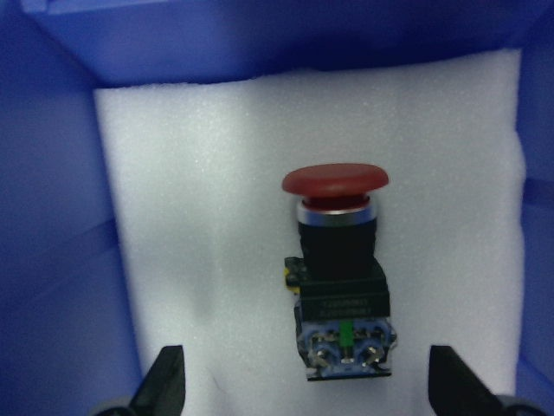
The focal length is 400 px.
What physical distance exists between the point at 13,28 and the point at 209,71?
0.223 feet

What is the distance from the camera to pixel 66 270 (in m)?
0.143

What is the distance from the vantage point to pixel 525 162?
6.78 inches

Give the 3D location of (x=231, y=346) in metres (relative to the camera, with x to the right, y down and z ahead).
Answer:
(-0.022, 0.064, 0.189)

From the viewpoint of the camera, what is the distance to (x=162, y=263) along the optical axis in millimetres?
182

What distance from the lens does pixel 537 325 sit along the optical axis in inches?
6.93

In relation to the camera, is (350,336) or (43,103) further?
(350,336)

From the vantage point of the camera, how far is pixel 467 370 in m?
0.126

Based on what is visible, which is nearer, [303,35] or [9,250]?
[9,250]

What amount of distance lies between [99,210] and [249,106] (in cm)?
7.6

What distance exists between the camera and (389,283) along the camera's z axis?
0.185 meters

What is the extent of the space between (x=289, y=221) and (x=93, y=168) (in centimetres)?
8.5

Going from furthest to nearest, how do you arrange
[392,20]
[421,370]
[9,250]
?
[421,370] > [392,20] > [9,250]

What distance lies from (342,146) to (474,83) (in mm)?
61

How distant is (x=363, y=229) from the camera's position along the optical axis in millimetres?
148

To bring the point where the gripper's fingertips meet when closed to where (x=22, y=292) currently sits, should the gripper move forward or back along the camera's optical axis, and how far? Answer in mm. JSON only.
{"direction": "back", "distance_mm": 38}

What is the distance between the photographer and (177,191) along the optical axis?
17.6 centimetres

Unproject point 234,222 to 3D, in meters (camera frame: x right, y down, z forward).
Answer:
(-0.020, 0.006, 0.179)

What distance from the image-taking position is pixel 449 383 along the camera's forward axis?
131 millimetres

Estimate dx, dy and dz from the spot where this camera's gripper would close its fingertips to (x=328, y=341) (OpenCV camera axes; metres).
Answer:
(0.007, -0.006, -0.003)

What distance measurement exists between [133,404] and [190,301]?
0.077m

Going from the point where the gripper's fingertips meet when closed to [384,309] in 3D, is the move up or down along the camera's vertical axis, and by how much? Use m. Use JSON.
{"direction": "up", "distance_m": 0.020}

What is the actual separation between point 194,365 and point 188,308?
0.029 metres

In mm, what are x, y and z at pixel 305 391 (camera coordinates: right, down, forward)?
(13, 88, 194)

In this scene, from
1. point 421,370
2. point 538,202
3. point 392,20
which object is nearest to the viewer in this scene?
point 392,20

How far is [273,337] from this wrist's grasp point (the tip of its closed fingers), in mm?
32
